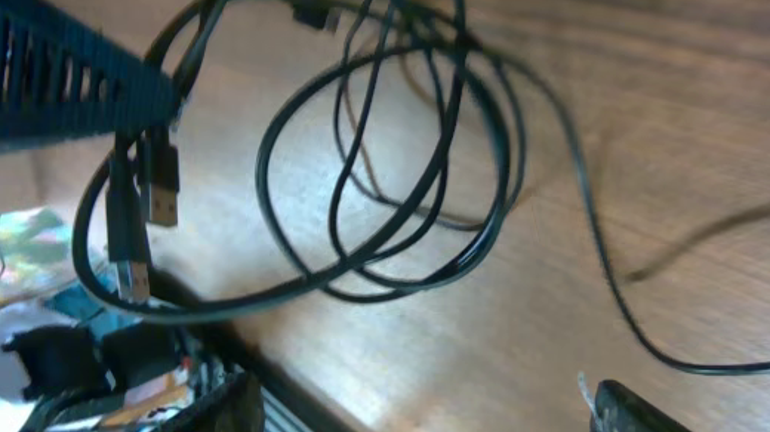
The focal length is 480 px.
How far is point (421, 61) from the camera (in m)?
0.26
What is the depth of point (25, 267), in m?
2.27
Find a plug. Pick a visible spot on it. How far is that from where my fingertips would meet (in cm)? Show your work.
Where the fingertips would meet: pixel (430, 401), depth ≈ 9.5 cm
Plug: pixel (128, 238), depth ≈ 15.5 cm
Ahead = object depth − fingertip depth = 15.5 − 9.5 = 6.0 cm
Right of the fingertips ≈ -9.8 cm
Down from the fingertips ≈ -3.0 cm
Total distance = √(ahead² + right² + down²) = √(6.0² + (-9.8)² + (-3.0)²) = 11.9 cm
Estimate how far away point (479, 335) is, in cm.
28.1
